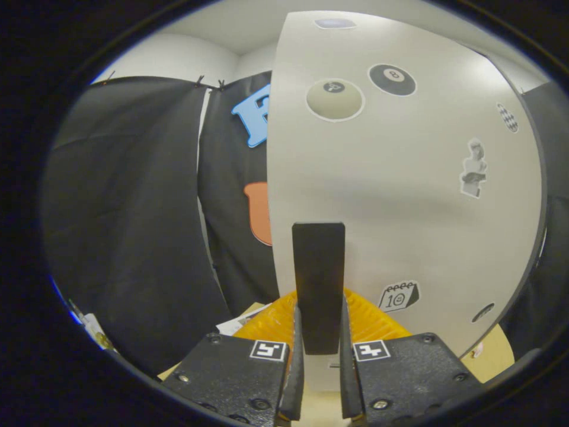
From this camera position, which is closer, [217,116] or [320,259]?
[320,259]

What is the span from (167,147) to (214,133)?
0.890ft

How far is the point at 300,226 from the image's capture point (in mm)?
108

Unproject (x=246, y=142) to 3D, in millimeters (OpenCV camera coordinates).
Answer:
(-195, -388, 863)

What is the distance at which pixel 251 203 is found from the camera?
2.854 feet

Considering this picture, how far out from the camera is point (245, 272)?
3.021 feet

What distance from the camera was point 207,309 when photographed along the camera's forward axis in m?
0.93

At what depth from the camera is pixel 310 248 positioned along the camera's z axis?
0.355 ft

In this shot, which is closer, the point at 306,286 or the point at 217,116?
the point at 306,286

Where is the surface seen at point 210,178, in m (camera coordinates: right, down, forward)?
(-0.386, -0.202, 0.933)

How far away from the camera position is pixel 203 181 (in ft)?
3.10

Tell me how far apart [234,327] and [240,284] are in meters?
0.41

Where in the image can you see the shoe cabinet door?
(409, 178)

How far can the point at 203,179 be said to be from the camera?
945 mm

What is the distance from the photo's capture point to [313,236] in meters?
0.11

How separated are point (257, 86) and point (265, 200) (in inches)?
28.09

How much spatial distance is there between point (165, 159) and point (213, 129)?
0.31m
